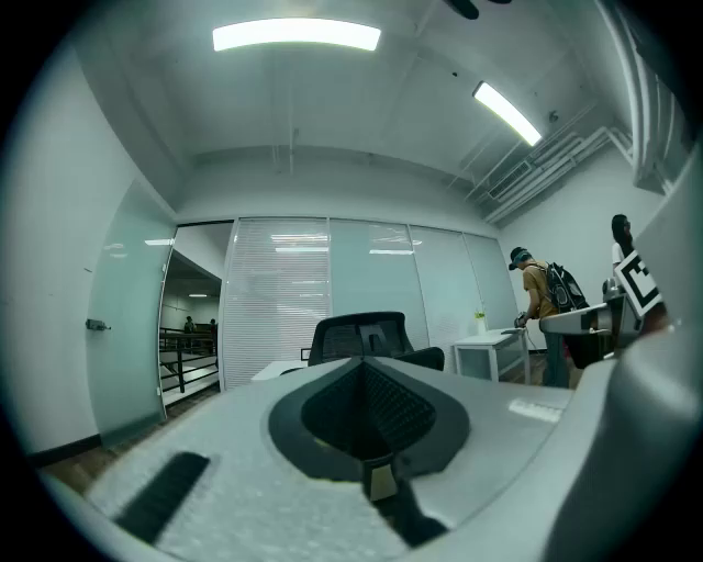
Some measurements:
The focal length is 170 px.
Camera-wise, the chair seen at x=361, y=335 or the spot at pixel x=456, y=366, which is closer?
It's the chair seen at x=361, y=335.
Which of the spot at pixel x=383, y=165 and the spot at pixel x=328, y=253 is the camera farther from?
Farther: the spot at pixel x=383, y=165
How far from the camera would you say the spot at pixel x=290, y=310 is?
1.55 m, roughly.
